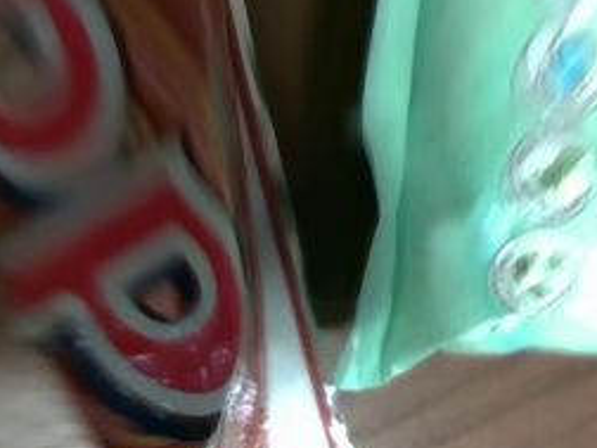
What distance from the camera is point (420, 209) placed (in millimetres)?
126

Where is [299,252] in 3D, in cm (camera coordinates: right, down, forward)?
(0.0, 0.5, 13.1)

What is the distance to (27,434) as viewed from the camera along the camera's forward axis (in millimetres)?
120

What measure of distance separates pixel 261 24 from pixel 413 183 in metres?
0.035

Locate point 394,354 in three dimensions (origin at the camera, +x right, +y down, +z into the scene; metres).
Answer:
(0.016, 0.023, 0.133)

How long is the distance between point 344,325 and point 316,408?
0.62 inches

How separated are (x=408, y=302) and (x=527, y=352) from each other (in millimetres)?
38

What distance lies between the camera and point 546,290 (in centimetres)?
13.1

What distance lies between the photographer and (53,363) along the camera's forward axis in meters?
0.120

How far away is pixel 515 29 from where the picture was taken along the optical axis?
11.8 centimetres

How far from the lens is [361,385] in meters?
0.136

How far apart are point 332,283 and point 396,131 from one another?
0.094 feet

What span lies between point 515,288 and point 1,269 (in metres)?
0.082

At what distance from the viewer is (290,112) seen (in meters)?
0.126

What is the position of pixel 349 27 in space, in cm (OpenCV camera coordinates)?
(0.8, -3.2, 12.6)

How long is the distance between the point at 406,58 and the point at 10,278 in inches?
2.75

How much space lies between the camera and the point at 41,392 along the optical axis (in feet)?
0.394

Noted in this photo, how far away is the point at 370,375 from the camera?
0.444 ft
